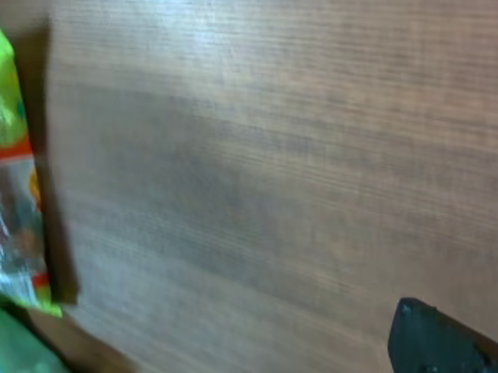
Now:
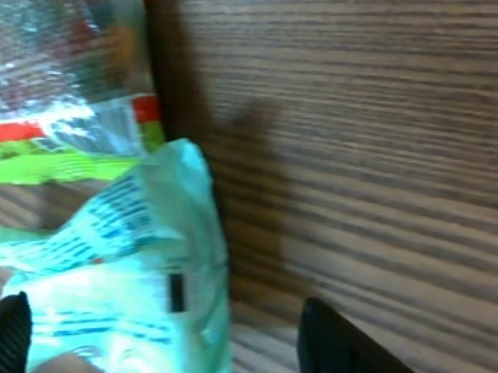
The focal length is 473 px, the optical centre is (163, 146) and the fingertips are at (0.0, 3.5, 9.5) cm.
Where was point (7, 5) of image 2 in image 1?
out of view
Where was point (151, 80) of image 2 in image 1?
[44, 260]
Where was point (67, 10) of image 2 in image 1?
out of view
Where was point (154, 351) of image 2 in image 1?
out of view
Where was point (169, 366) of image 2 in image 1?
out of view
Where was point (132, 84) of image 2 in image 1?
[32, 264]
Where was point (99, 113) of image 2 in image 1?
[12, 281]
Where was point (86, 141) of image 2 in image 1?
[5, 291]
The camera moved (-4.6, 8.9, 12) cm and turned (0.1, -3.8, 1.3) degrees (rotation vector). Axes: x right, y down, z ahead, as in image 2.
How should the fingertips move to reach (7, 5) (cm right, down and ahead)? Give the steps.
Match in image 1: out of view, so can't triangulate
Depth ≈ 16.2 cm
Right of the camera = (x − centre x) × depth / focal length = (7 − 163) × 16.2 / 473 = -5.3 cm
Down from the camera = (y − centre y) × depth / focal length = (5 − 146) × 16.2 / 473 = -4.8 cm
From the fingertips = (right, down, depth) − fingertips = (-5.3, -4.8, 16.2) − (0.0, 3.5, 9.5) = (-5.3, -8.3, 6.7) cm
Between the fingers? no
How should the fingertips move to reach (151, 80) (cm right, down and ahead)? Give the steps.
Match in image 1: (44, 260)
Lens distortion: small
With the camera's turn undone = (44, 260) rotated by (-0.1, 3.8, -1.3) degrees = (79, 262)
Parallax in y = 262 − 80 = 182 px
Pixels from centre = 262 − 146 = 116 px
Depth = (focal length × move down − pixels from centre × move ahead) / parallax = (473 × 8.9 − 116 × 12) / 182 = (4209.7 − 1392) / 182 = 2817.7 / 182 = 15.5 cm
Right of the camera = (x − centre x) × depth / focal length = (151 − 163) × 15.5 / 473 = -0.4 cm
Down from the camera = (y − centre y) × depth / focal length = (80 − 146) × 15.5 / 473 = -2.2 cm
From the fingertips = (right, down, depth) − fingertips = (-0.4, -2.2, 15.5) − (0.0, 3.5, 9.5) = (-0.4, -5.7, 6.0) cm
Between the fingers? no
